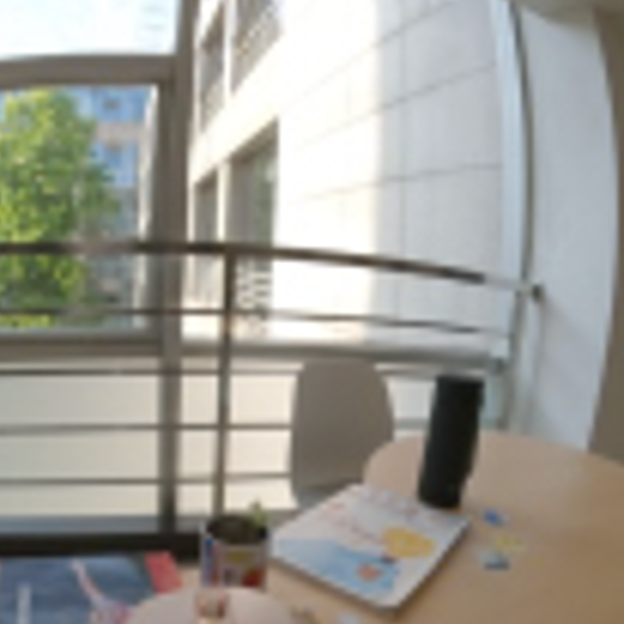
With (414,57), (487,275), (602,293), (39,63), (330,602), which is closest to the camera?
(330,602)

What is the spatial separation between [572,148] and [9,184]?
7.266 feet

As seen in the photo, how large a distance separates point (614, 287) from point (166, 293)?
1692 mm

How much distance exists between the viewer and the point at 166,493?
185.5 centimetres

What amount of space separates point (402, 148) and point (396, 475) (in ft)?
8.26

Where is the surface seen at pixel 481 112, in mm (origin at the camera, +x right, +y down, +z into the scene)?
(924, -1093, 2559)

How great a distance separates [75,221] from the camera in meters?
1.72

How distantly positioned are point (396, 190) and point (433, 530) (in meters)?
2.61

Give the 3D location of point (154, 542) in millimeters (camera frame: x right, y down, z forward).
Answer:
(-573, 843, 1767)

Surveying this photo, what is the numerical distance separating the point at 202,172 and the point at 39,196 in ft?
2.05

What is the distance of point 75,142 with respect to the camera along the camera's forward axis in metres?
1.70

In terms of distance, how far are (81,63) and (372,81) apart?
6.193ft

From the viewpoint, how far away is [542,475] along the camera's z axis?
100.3 centimetres

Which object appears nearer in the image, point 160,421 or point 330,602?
point 330,602

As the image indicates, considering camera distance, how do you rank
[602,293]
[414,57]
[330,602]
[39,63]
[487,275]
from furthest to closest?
[414,57], [487,275], [602,293], [39,63], [330,602]

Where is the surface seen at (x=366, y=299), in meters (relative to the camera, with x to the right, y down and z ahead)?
(0.214, -0.054, 2.073)

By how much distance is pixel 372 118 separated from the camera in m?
3.05

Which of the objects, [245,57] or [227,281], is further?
[245,57]

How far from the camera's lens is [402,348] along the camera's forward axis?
221.3 cm

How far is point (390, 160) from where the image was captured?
307.2 centimetres

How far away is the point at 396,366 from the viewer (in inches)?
85.88

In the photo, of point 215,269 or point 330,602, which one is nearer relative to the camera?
point 330,602

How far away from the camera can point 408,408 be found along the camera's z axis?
87.54 inches
